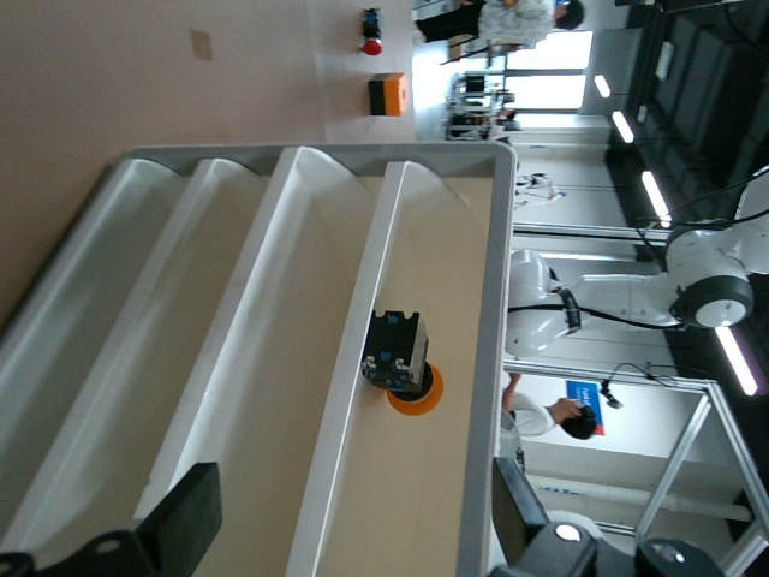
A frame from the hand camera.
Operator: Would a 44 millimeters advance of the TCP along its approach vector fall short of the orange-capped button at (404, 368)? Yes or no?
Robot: Yes
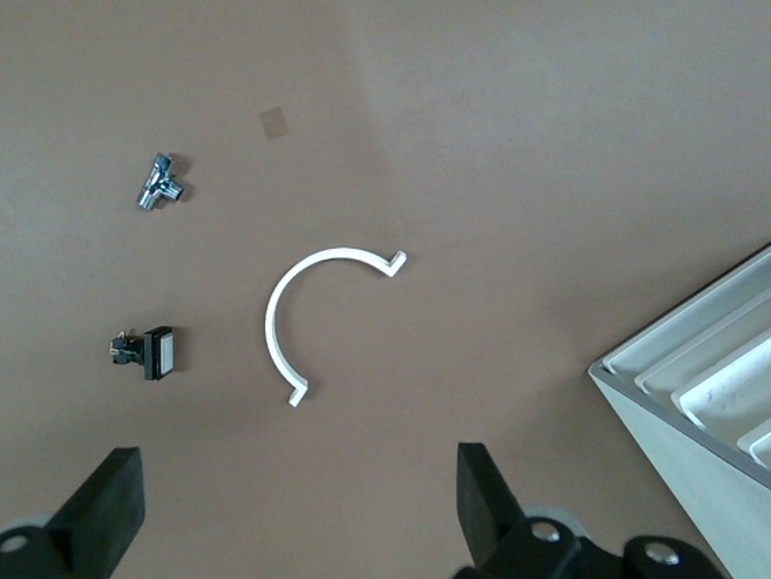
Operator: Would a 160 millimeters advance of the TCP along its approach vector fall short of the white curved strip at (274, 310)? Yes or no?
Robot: Yes
